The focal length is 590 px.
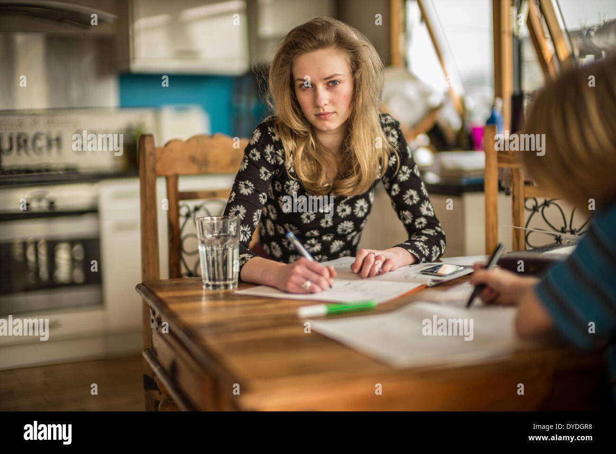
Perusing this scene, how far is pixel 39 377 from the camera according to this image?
2.43 m

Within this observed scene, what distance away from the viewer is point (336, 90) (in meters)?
1.38

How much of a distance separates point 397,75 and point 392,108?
17cm

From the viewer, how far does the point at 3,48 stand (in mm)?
3010

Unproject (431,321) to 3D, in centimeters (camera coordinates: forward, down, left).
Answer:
(72, 12, -15)

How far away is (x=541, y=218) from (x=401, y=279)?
1.20 m

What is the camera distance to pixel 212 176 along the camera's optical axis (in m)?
2.88

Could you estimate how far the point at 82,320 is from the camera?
262cm

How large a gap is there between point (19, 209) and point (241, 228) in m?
1.63

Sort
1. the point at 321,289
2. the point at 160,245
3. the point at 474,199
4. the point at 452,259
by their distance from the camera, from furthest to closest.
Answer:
the point at 160,245, the point at 474,199, the point at 452,259, the point at 321,289

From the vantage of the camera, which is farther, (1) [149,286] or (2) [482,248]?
(2) [482,248]

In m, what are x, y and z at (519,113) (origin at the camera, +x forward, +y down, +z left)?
(2.40, -0.47, -0.87)

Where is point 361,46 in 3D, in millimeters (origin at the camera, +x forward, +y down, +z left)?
(1446, -445, -133)

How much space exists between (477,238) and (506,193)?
614 mm

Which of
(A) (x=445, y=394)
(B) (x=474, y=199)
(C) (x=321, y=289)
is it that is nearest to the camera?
(A) (x=445, y=394)

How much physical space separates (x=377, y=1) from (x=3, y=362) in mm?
2841

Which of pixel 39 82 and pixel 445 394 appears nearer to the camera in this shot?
pixel 445 394

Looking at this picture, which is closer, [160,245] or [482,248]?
[482,248]

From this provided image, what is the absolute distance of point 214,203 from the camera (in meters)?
2.71

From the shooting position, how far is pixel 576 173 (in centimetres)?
59

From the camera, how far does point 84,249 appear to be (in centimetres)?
261

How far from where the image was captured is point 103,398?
219 centimetres

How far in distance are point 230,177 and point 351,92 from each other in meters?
1.59
